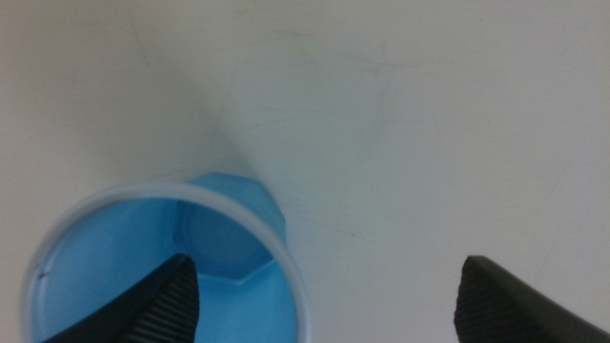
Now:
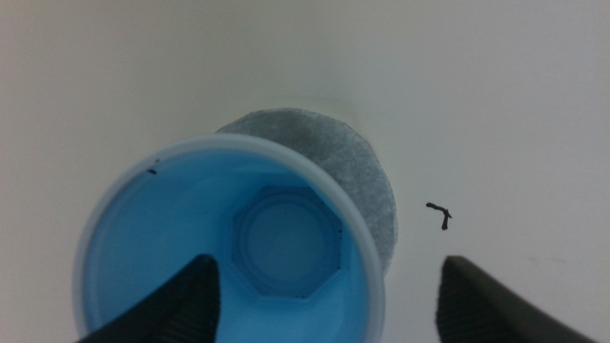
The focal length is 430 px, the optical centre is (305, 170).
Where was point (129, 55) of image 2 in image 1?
out of view
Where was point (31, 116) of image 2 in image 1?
out of view
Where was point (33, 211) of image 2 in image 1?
out of view
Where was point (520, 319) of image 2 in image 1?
on the gripper
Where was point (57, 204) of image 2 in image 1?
out of view
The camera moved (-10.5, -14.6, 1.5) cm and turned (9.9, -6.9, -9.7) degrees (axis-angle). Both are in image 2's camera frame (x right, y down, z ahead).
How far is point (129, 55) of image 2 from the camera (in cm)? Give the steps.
In image 1: out of view, so can't triangulate
Estimated depth ≈ 16.9 cm
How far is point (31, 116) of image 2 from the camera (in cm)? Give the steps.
In image 1: out of view, so can't triangulate
Estimated depth ≈ 17.6 cm
